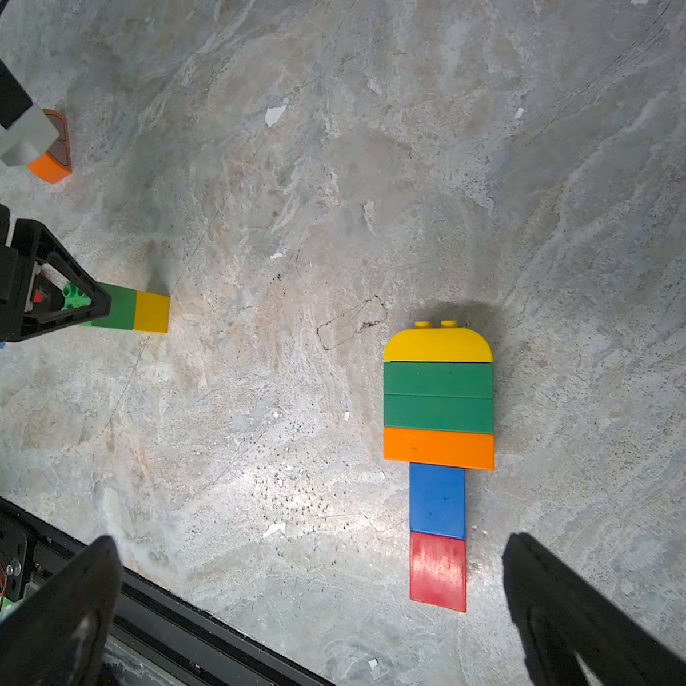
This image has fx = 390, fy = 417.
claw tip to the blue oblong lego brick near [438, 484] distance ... 6 inches
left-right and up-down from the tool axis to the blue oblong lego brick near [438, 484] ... right: 3 inches, then down: 4 inches
